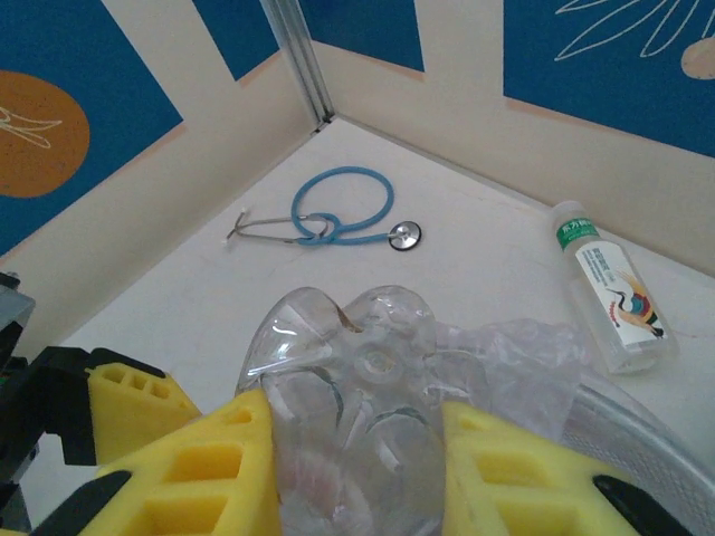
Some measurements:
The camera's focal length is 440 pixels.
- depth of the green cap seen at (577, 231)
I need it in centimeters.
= 48.1
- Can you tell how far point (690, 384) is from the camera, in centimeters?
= 41.1
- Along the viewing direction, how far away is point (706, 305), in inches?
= 17.7
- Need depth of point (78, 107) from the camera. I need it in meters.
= 0.588
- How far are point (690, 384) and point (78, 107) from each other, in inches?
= 30.9
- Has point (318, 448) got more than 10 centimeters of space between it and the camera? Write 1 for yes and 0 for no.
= 0
